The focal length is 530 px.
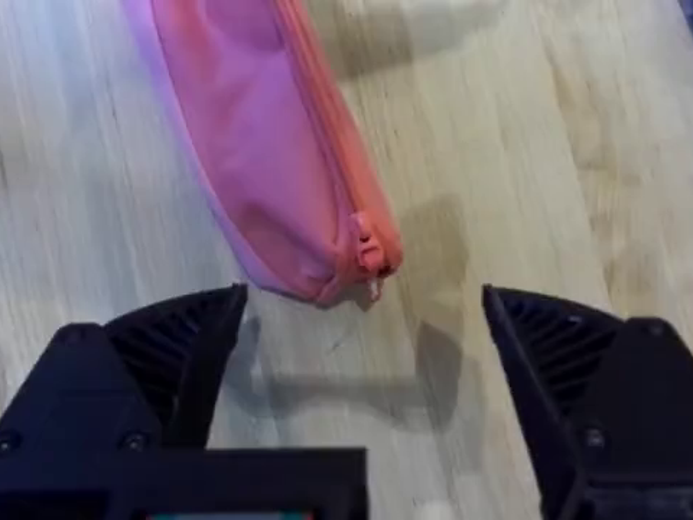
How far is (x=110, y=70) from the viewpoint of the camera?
302mm

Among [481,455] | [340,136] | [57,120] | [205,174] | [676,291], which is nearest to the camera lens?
[340,136]

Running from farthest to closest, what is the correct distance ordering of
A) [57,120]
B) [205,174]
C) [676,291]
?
1. [676,291]
2. [57,120]
3. [205,174]

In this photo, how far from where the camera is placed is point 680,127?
0.359 meters

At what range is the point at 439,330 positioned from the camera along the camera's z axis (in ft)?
1.051

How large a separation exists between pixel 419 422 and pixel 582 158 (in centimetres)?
20.2

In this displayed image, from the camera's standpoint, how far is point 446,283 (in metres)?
0.324

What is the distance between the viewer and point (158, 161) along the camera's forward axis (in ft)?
0.993

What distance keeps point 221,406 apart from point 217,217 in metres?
0.106

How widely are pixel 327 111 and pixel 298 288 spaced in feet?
0.293

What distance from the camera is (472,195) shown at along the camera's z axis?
0.331m

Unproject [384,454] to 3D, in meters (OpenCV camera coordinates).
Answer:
(0.022, 0.113, 0.309)

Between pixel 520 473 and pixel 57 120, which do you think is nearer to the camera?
pixel 57 120

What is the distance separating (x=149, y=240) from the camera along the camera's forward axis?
0.979 ft

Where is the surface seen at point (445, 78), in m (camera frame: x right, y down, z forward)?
(0.063, -0.116, 0.334)

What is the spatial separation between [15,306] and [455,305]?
246mm

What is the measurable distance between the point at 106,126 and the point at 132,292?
9.5cm

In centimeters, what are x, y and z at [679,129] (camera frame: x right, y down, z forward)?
(23.1, -9.1, 35.9)

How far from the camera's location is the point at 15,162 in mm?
291

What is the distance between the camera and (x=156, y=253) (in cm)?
29.9

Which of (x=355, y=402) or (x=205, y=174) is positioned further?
(x=355, y=402)

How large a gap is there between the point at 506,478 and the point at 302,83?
25.6 centimetres

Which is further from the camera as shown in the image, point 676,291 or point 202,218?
point 676,291
